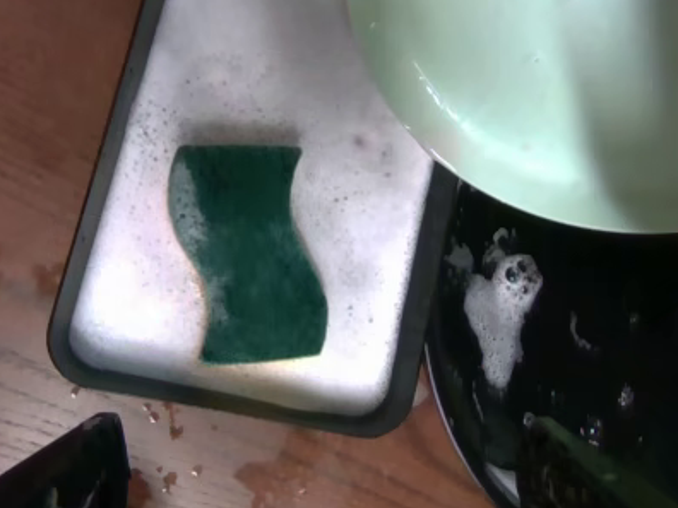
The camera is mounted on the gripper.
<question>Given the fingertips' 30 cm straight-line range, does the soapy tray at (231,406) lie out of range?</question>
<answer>No.</answer>
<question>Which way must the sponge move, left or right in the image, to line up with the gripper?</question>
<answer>right</answer>
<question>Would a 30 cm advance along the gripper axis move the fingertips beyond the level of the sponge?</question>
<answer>Yes.</answer>
